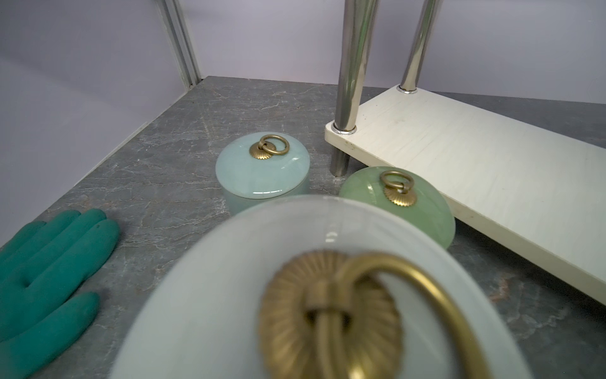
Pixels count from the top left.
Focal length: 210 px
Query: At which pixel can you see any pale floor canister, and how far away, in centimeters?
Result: (230, 295), 12 cm
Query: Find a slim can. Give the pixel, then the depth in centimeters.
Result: Slim can not found
